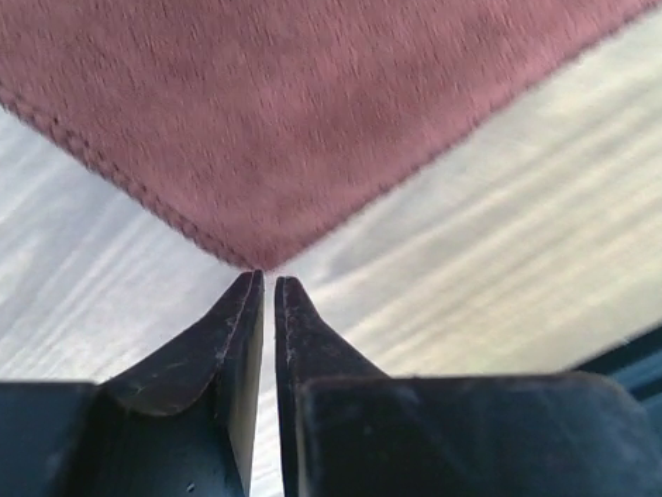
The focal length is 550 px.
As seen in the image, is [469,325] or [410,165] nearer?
[410,165]

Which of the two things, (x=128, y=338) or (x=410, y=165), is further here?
(x=128, y=338)

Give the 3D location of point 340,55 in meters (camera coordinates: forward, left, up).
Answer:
(0.124, -0.002, 0.044)

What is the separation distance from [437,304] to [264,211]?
0.228ft

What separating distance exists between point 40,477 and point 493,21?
124mm

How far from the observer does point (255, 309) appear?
11.3 cm

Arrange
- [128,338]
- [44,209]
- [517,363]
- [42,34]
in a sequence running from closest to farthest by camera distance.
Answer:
1. [42,34]
2. [44,209]
3. [128,338]
4. [517,363]

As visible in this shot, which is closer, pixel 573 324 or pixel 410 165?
pixel 410 165

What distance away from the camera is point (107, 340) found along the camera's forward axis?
0.594ft

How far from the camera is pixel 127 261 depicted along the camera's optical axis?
0.159m

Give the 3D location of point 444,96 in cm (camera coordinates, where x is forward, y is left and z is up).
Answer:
(13.4, -2.7, 3.7)

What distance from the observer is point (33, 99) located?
0.398 feet

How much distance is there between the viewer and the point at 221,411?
0.189 feet

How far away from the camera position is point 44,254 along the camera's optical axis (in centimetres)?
15.3

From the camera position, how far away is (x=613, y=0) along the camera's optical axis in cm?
12.3

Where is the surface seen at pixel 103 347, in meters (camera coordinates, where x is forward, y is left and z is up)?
(0.183, 0.077, -0.033)

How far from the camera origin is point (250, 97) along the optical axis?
0.128m

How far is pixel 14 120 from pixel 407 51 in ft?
0.308

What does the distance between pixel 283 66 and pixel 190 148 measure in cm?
3.2

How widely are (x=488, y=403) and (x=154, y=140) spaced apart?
0.386 ft

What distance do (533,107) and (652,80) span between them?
29 millimetres

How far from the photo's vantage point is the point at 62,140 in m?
0.130

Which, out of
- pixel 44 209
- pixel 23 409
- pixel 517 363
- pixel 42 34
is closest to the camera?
pixel 23 409
